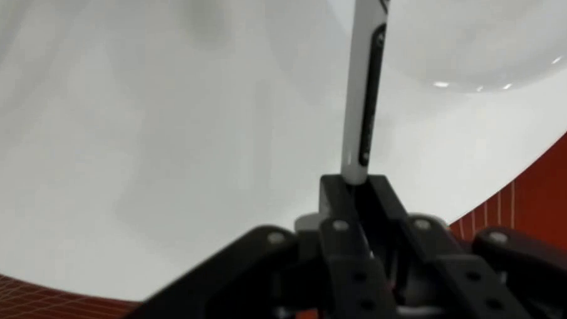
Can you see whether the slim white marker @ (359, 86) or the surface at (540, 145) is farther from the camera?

the surface at (540, 145)

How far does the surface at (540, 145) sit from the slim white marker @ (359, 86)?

21.8 cm

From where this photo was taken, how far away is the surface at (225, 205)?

31.6 cm

